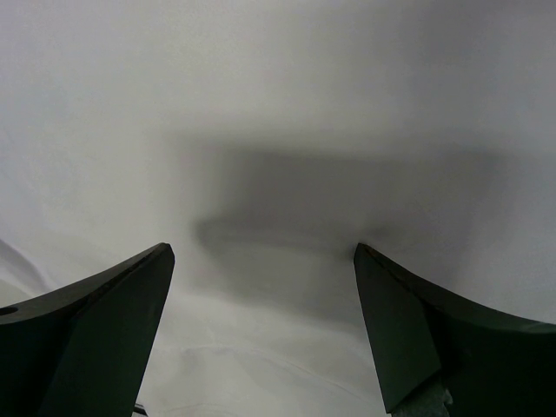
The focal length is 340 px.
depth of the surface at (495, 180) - 117 millimeters.
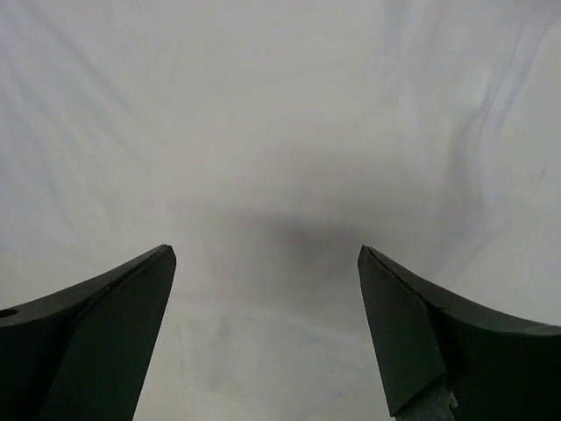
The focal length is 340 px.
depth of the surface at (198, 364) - 335 millimeters.
